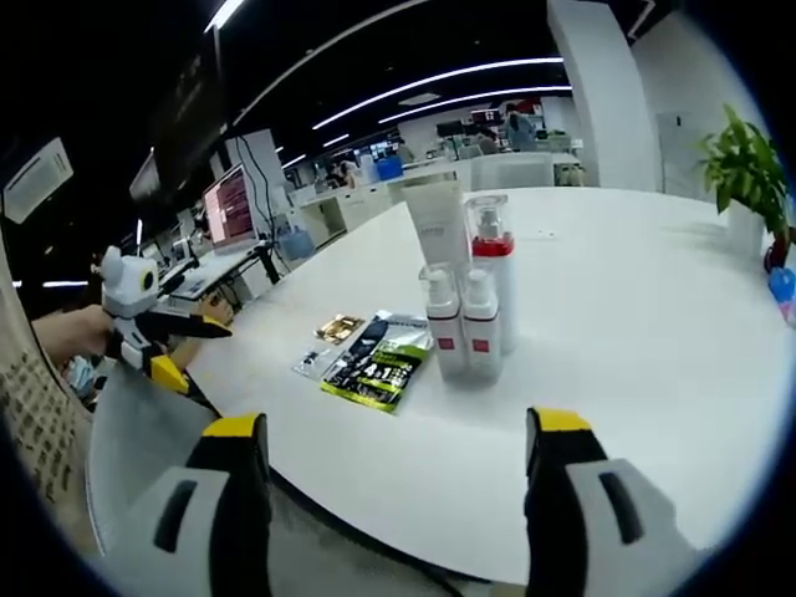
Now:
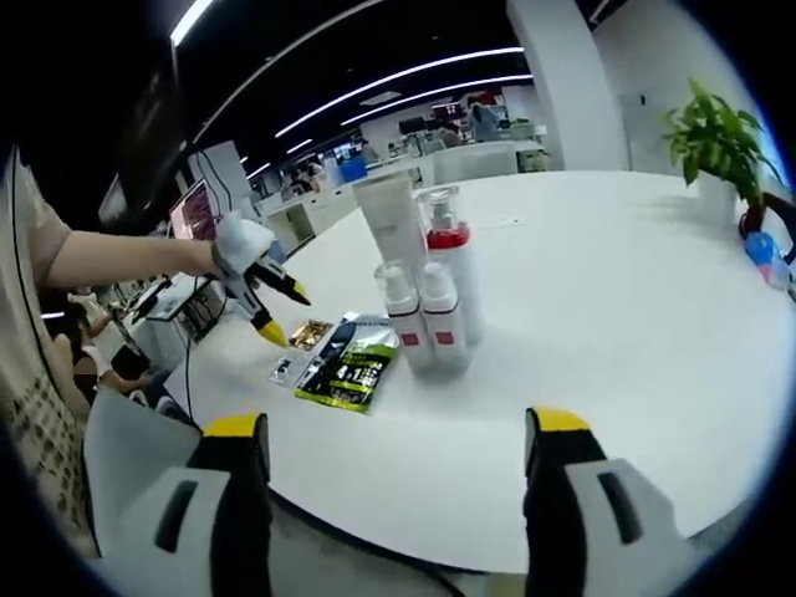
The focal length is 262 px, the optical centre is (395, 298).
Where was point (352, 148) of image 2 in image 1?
[388, 147]
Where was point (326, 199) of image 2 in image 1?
[360, 195]
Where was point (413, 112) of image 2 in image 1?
[451, 115]
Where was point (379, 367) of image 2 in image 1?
[410, 368]
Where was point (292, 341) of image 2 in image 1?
[321, 333]
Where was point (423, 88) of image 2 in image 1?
[462, 93]
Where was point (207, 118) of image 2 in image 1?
[245, 105]
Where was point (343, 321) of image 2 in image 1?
[376, 319]
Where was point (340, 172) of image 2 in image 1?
[376, 169]
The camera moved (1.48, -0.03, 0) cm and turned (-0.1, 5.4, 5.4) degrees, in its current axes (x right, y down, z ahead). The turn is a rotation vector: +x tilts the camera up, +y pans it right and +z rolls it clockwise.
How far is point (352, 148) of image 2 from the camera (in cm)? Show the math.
Match in image 1: (388, 147)
Lens distortion: too large to triangulate
Depth by eye ≈ 489.9 cm
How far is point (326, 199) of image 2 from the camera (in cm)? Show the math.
Match in image 1: (360, 195)
Lens distortion: small
Without the rotation = (360, 195) rotated by (0.1, -5.4, -5.4) degrees = (325, 198)
Parallax in x = 325 − 326 = -1 px, too small to triangulate
Depth by eye ≈ 285.4 cm
